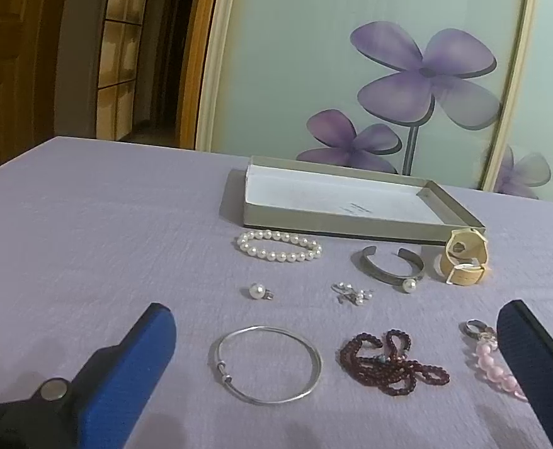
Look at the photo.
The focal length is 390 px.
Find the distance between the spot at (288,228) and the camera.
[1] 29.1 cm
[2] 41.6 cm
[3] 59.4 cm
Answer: 2
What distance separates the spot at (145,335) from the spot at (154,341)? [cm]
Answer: 0.5 cm
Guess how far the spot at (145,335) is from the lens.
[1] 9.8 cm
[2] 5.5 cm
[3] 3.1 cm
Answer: 1
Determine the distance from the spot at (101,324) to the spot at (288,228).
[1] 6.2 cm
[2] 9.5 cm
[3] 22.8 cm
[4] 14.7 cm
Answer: 3
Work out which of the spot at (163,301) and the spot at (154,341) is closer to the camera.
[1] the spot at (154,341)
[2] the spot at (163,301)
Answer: 1
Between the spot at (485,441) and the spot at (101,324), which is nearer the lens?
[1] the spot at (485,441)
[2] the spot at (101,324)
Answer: 1
